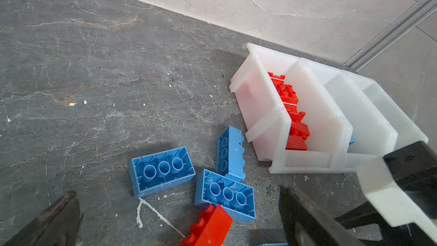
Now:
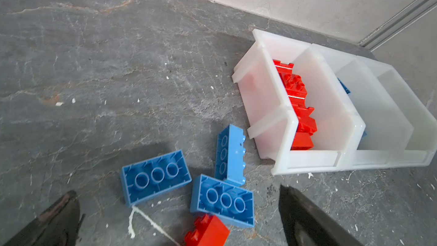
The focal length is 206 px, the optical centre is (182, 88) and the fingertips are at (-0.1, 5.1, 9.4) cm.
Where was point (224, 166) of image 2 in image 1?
[225, 163]
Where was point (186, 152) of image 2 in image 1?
[189, 151]
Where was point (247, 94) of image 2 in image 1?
[243, 101]
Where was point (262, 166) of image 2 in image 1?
[260, 168]
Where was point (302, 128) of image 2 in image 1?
[296, 132]
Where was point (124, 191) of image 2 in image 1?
[134, 181]
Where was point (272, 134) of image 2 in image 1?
[268, 136]
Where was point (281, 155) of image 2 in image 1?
[277, 154]
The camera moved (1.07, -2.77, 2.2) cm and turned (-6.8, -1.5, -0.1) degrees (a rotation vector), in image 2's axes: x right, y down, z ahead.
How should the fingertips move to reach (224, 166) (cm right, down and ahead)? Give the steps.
Same point in image 1: (225, 163)
Lens distortion: small
With the camera's turn undone = (225, 163) rotated by (6.8, 1.5, 0.1) degrees = (229, 137)
Disparity in y = 137 - 166 = -29 px
Pixels from centre = 137 - 88 = 49 px
Depth = (focal length * move down - pixels from centre * move ahead) / disparity = (206 * (-2.77) - 49 * 2.2) / (-29) = (-570.62 - 107.8) / (-29) = -678.42 / (-29) = 23.4 cm
Right of the camera ~ 4.7 cm
Down from the camera ~ 8.3 cm
From the fingertips = (right, down, depth) - fingertips = (4.7, 8.3, 23.4) - (-0.1, 5.1, 9.4) = (4.8, 3.2, 14.0) cm
Between the fingers? no
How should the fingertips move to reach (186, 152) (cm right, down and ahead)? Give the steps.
Same point in image 1: (189, 151)
Lens distortion: small
With the camera's turn undone = (189, 151) rotated by (6.8, 1.5, 0.1) degrees = (194, 125)
Disparity in y = 125 - 152 = -27 px
Pixels from centre = 125 - 88 = 37 px
Depth = (focal length * move down - pixels from centre * move ahead) / disparity = (206 * (-2.77) - 37 * 2.2) / (-27) = (-570.62 - 81.4) / (-27) = -652.02 / (-27) = 24.1 cm
Right of the camera ~ 0.4 cm
Down from the camera ~ 7.1 cm
From the fingertips = (right, down, depth) - fingertips = (0.4, 7.1, 24.1) - (-0.1, 5.1, 9.4) = (0.5, 2.0, 14.7) cm
Between the fingers? no
